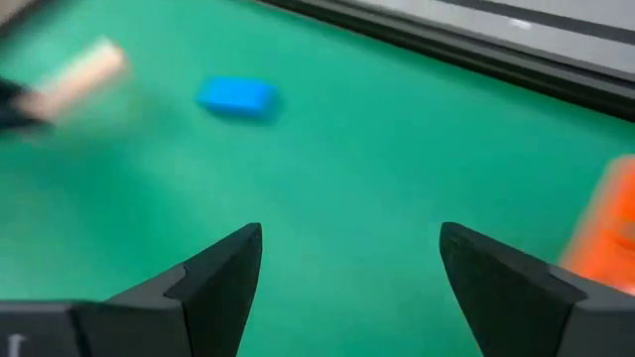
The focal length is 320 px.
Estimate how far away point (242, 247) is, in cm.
8.5
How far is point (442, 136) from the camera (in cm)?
23.1
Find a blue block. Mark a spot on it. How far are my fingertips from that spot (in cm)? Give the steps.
Where the fingertips would meet: pixel (350, 234), depth ≈ 10.9 cm
Blue block: pixel (232, 95), depth ≈ 28.2 cm
Ahead = object depth - fingertip depth = 28.2 - 10.9 = 17.3 cm
Right of the fingertips ≈ -8.7 cm
Down from the fingertips ≈ -9.3 cm
Straight-line distance = √(ahead² + right² + down²) = √(17.3² + (-8.7)² + (-9.3)²) = 21.5 cm
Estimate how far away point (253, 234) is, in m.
0.095
